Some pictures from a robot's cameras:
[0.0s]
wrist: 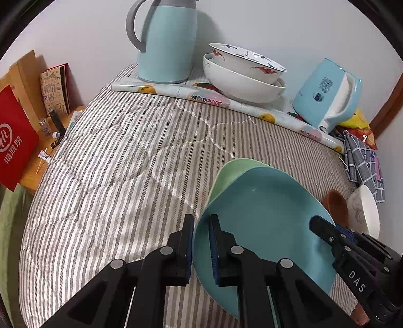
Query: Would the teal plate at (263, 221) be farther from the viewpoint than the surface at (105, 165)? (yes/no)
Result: No.
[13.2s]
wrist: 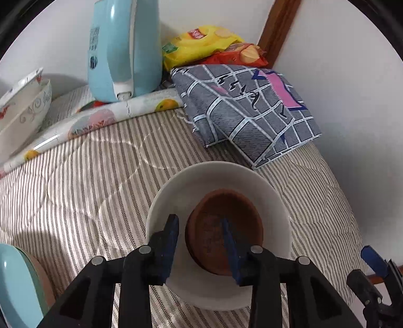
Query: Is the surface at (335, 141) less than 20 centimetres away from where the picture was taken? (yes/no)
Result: No.
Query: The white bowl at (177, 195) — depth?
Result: 13 centimetres.
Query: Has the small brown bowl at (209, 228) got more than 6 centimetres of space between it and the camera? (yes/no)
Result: Yes.
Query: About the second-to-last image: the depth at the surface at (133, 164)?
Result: 20 centimetres.
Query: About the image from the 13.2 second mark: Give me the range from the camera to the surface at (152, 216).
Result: 11 centimetres.
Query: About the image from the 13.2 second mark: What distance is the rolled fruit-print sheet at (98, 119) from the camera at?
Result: 19 centimetres.
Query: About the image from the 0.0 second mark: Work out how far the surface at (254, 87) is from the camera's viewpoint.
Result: 26 centimetres.
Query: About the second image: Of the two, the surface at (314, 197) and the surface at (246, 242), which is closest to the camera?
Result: The surface at (246, 242).
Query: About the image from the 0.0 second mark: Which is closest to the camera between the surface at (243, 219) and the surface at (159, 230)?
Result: The surface at (243, 219).
